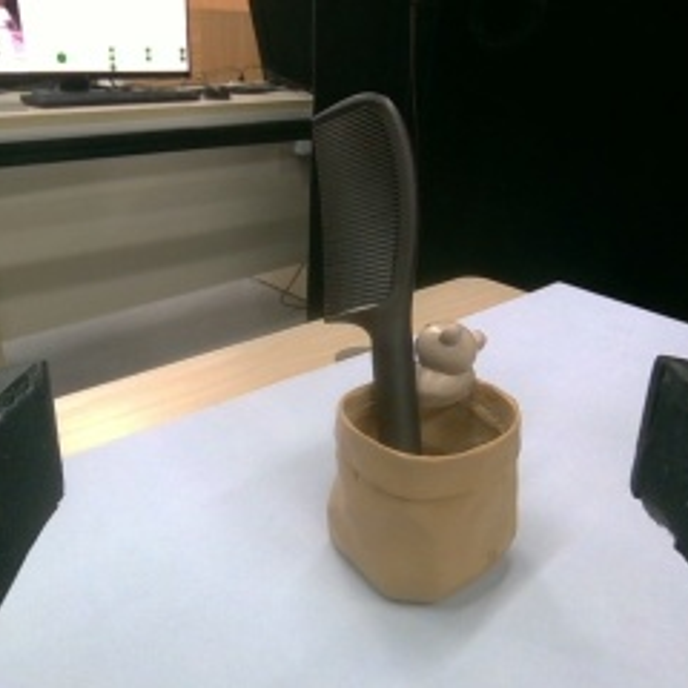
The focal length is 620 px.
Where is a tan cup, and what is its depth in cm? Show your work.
Position in the image: (419, 508)
Opposite edges: (335, 485), (515, 496)
Apparent span = √((515 - 335)² + (496 - 485)²) = 180 px
Physical span ≈ 7.5 cm
Distance = focal length × physical span / apparent span = 620 × 7.5 / 180 = 25.8 cm
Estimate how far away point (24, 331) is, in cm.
144.5
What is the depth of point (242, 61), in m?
2.069
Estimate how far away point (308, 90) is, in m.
1.897
